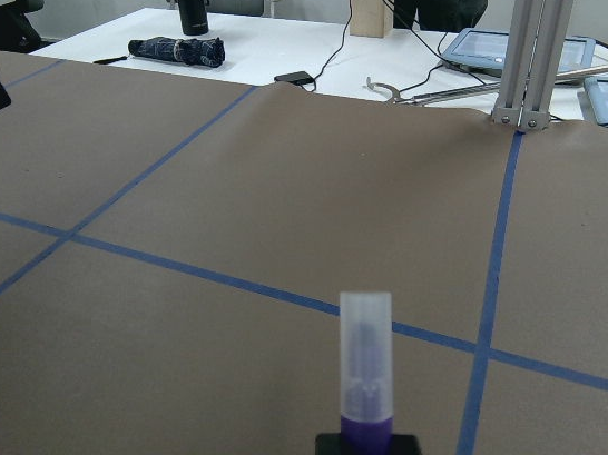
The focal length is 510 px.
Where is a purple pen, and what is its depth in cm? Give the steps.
Pixel: (365, 310)
Opposite edges: (341, 373), (391, 373)
Apparent span = 391 − 341 = 50 px
Actual span ≈ 1.6 cm
Depth = focal length × actual span / apparent span = 510 × 1.6 / 50 = 16.3 cm
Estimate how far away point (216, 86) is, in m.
0.821
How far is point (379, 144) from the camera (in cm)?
64.5
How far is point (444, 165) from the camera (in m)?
0.599
